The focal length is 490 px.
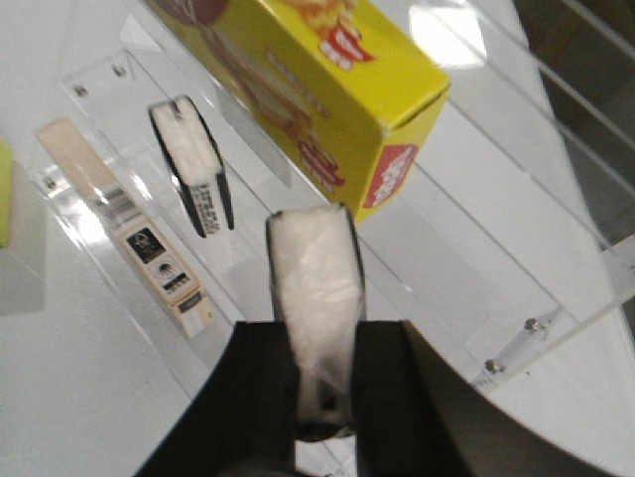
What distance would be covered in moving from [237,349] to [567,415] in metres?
0.371

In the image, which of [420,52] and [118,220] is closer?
[420,52]

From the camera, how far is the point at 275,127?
0.255 metres

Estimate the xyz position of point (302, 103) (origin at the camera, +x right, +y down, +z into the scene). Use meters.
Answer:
(-0.005, -0.054, 0.216)

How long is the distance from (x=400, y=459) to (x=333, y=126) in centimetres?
15.3

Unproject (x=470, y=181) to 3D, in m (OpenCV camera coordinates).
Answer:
(0.149, -0.043, 0.466)

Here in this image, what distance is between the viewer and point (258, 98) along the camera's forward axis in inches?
9.82

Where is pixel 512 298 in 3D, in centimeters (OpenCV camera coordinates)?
(16.9, 6.1, 41.9)

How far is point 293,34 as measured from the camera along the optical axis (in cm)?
19.1

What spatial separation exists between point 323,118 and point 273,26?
4.2cm

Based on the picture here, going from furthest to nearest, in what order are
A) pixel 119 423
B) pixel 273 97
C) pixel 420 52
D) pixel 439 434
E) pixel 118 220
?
pixel 119 423 → pixel 118 220 → pixel 273 97 → pixel 420 52 → pixel 439 434

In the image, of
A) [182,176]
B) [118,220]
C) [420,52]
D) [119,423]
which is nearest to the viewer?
[420,52]

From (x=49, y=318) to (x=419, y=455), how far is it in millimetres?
361

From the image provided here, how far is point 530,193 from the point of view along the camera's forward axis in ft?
1.538

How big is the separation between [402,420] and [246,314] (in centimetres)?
30.9

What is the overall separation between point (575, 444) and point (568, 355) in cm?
6.7

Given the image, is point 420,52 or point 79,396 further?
point 79,396

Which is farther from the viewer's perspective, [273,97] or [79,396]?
[79,396]

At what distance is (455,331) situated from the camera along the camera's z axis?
0.400 m

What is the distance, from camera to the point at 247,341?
104mm

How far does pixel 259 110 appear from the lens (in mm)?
258

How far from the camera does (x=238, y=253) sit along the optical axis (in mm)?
402

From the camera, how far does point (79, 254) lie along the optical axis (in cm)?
38.8
